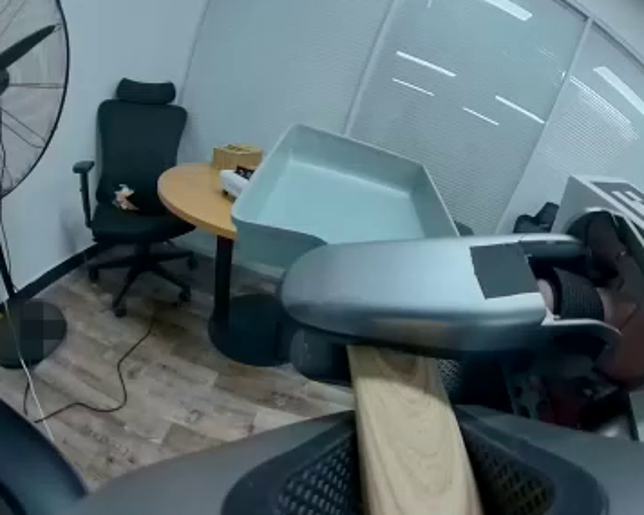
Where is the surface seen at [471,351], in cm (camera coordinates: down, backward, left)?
(2.8, -6.9, -4.3)

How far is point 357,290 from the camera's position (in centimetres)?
7.6

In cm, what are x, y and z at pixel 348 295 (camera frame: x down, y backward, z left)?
(1.1, -7.6, -0.7)

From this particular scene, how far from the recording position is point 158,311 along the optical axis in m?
1.399

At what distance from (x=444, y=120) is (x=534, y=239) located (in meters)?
1.533

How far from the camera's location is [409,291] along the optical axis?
0.071 metres

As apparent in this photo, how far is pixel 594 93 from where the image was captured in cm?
96.5

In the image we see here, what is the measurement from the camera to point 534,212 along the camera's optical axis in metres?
1.327

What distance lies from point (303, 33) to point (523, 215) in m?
1.640

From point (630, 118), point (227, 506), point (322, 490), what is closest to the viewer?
point (227, 506)

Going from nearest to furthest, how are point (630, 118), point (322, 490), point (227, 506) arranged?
point (227, 506) → point (322, 490) → point (630, 118)

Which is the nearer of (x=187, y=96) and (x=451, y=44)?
(x=451, y=44)

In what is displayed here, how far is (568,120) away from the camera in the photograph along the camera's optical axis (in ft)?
3.535

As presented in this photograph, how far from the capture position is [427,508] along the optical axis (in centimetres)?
5.7

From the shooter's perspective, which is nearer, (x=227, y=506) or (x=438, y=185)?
(x=227, y=506)

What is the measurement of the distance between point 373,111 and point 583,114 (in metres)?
1.263

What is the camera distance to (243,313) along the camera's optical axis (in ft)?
4.770

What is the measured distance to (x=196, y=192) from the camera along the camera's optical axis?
36.17 inches

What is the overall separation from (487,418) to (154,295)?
1.734 metres

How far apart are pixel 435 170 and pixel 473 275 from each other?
60.43 inches

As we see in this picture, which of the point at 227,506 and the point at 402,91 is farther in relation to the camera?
the point at 402,91

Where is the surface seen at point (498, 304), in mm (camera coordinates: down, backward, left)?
(13, -62, -47)

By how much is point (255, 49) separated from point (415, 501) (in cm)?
185.1
